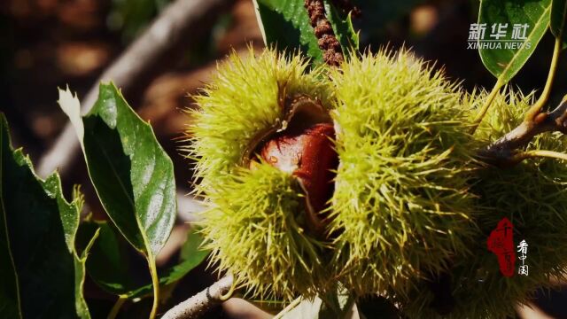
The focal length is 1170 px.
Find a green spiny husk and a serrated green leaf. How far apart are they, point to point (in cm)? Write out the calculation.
Green spiny husk: at (260, 191), depth ≈ 32.0 cm
Serrated green leaf: at (127, 170), depth ≈ 40.7 cm
Offset across the image ≈ 4.8 cm
Depth offset = 40.7 − 32.0 = 8.7 cm
Straight-line distance = √(offset across the image² + depth offset²) = √(4.8² + 8.7²) = 9.9 cm
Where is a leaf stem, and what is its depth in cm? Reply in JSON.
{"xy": [548, 83], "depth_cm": 34.3}
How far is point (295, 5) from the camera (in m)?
0.410
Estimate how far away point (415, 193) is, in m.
0.322
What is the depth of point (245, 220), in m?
0.323
